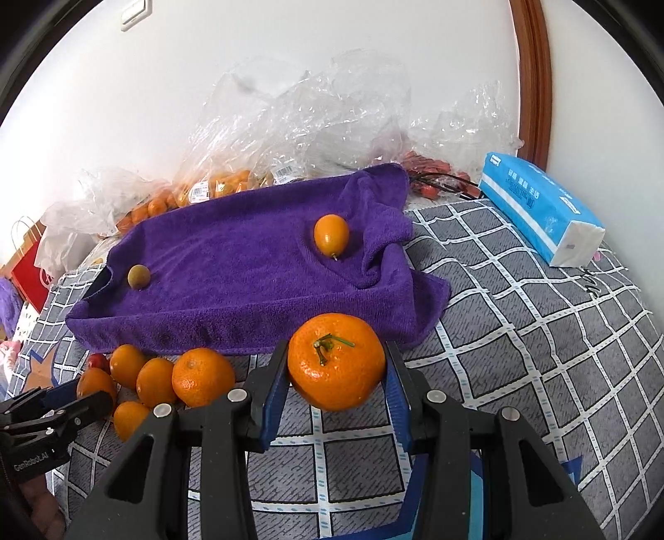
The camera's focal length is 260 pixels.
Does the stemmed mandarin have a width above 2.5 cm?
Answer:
yes
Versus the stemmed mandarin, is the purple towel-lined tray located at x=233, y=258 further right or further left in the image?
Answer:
left
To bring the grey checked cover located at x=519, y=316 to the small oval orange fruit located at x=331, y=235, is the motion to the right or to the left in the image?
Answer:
left
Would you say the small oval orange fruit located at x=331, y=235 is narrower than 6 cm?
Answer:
yes
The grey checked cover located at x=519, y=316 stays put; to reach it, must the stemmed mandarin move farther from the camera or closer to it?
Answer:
farther
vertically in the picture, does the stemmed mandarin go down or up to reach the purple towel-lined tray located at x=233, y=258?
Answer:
up
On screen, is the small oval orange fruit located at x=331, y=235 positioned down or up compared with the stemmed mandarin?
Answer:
up
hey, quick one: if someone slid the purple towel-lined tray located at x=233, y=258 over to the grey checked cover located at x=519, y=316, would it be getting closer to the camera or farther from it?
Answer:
closer
